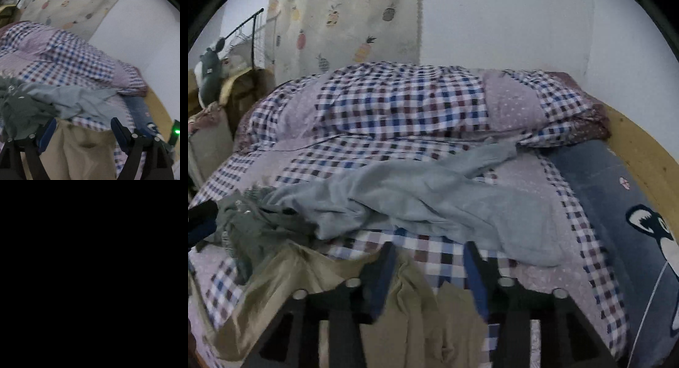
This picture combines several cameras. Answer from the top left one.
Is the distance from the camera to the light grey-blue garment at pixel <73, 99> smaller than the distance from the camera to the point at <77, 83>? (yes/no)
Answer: yes
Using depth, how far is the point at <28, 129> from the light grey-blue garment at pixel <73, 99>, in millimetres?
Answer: 239 mm
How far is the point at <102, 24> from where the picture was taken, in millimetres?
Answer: 856 mm
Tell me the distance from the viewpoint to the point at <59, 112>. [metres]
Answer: 0.326 m
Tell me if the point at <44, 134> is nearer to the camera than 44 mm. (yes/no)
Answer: no
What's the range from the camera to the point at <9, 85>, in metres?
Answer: 0.186 m
